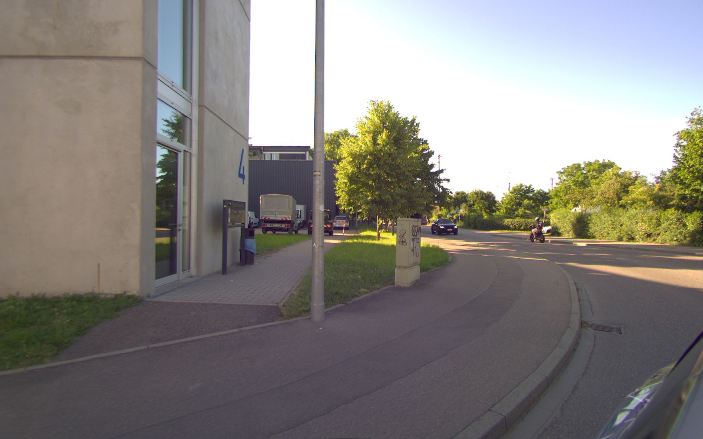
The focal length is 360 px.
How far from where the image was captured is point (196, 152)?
24.9 feet

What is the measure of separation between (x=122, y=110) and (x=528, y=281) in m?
8.52

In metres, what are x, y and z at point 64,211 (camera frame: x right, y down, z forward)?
(-4.16, -0.05, 5.35)

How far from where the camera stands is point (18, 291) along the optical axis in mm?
5338

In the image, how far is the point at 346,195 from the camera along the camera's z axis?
61.9 ft

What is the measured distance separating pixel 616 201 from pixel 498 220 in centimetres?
2460

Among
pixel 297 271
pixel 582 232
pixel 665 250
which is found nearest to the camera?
pixel 297 271

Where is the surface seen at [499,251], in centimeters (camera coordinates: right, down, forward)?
(670, 151, 1588)

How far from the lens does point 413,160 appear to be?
18.7 m

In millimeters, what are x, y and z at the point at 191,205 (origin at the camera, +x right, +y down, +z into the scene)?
(-3220, -193, 7535)

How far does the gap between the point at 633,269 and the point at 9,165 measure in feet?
48.9

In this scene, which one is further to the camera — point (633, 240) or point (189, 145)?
point (633, 240)

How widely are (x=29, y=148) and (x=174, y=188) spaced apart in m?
2.15

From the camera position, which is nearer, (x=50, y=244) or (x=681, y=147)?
(x=50, y=244)

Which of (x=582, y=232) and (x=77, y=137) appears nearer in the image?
(x=77, y=137)

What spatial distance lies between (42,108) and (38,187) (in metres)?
1.13

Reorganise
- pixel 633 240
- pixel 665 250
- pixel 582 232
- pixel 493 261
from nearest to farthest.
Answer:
pixel 493 261, pixel 665 250, pixel 633 240, pixel 582 232

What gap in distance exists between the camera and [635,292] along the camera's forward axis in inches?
297

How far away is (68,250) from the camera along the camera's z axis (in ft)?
17.5

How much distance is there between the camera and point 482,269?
402 inches

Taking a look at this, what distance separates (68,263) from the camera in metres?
5.35

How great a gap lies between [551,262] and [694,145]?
12.3 meters

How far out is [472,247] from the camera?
17.7 metres
